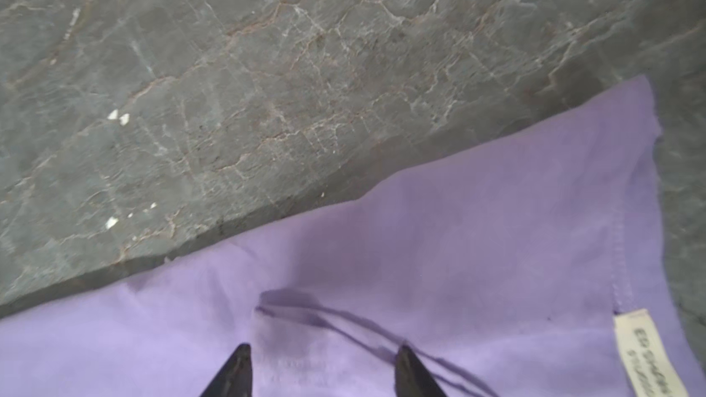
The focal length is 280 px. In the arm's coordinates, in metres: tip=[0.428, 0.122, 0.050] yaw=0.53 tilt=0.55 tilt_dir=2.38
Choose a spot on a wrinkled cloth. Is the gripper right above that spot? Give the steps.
Wrinkled cloth: at (489, 259)
Going straight down, the gripper lands at: (335, 318)
Offset right in the image ≈ 0.068 m
Offset up in the image ≈ 0.026 m
Image right, in the arm's axes = (cos(yaw), sin(yaw)) = (cos(0.53), sin(0.53)) = (0.863, 0.506)
Image up, in the arm's axes = (-sin(yaw), cos(yaw)) = (-0.506, 0.863)
Move = offset right × image right + offset up × image up = 0.068 × (0.863, 0.506) + 0.026 × (-0.506, 0.863) = (0.046, 0.057) m
Goal = tip + move = (0.428, 0.122) + (0.046, 0.057) = (0.474, 0.179) m
Distance to move = √(0.046² + 0.057²) = 0.073 m
Lined up (within 0.02 m)? 0.073 ≥ 0.02, so no
